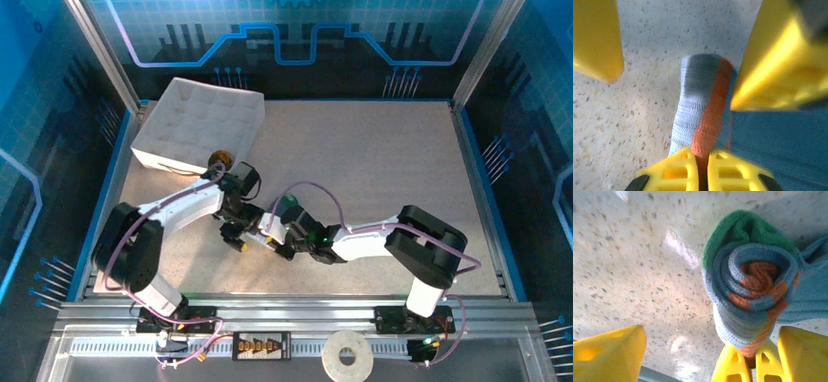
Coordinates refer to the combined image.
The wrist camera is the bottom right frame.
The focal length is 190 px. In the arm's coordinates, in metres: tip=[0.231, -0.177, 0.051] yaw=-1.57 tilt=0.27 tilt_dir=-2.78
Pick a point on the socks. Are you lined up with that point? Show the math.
Socks: pixel (751, 283)
Spot straight below the gripper: (705, 277)
Error right in the picture ≈ 0.017 m
Error up in the picture ≈ 0.031 m (as if seen from straight overhead; perspective puts the point's pixel below the landing spot)
Picture right, in the arm's axes = (cos(yaw), sin(yaw)) = (cos(-1.57), sin(-1.57)) = (0.001, -1.000)
Picture up, in the arm's axes = (-sin(yaw), cos(yaw)) = (1.000, 0.001)
Move = error right × picture right + error up × picture up = 0.017 × (0.001, -1.000) + 0.031 × (1.000, 0.001) = (0.031, -0.017) m
Target = tip + move = (0.231, -0.177) + (0.031, -0.017) = (0.262, -0.194) m
Distance to move = √(0.031² + (-0.017)²) = 0.035 m
Lined up (within 0.02 m)? 0.035 ≥ 0.02, so no
